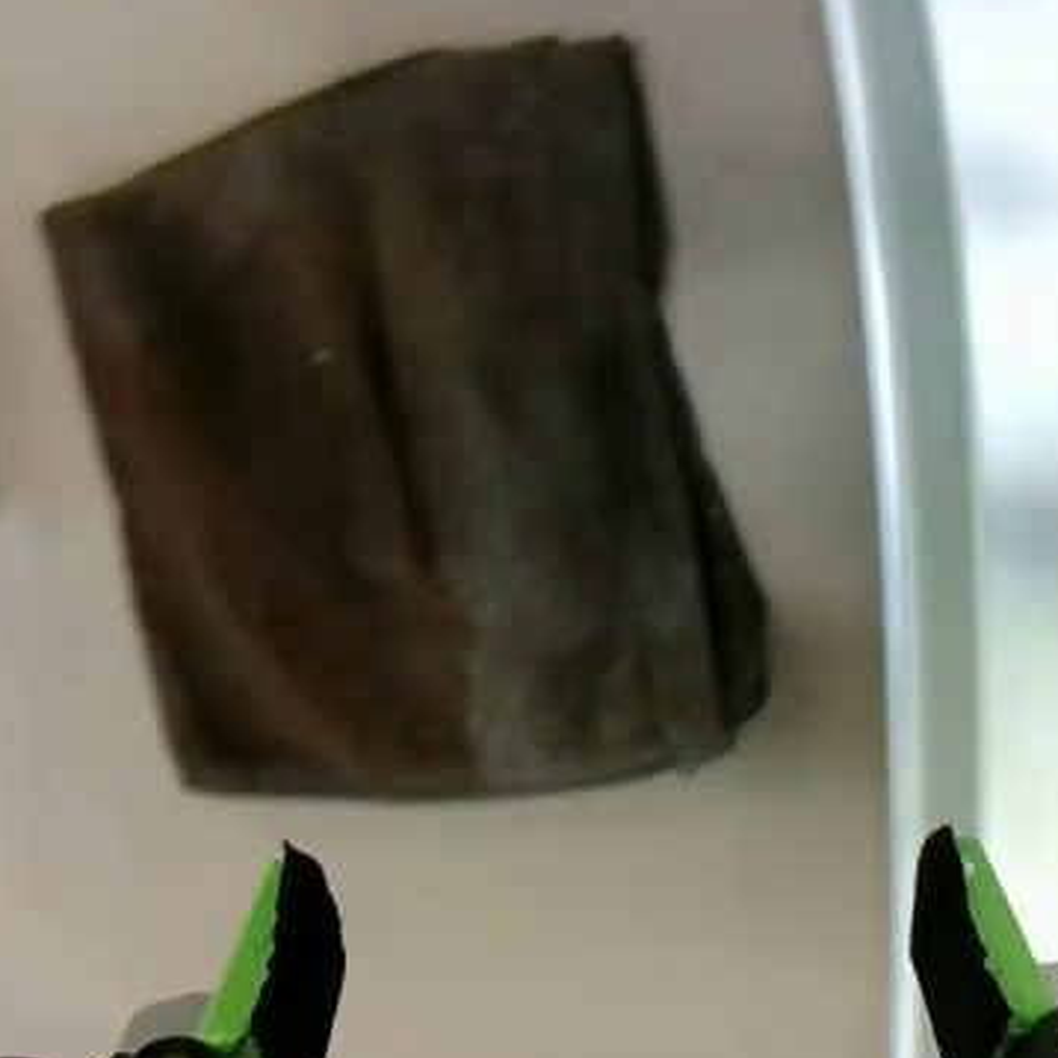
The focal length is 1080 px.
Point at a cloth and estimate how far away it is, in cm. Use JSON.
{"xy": [406, 412], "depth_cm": 23.4}
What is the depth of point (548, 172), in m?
0.210
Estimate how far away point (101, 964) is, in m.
0.345
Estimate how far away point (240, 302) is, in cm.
24.6
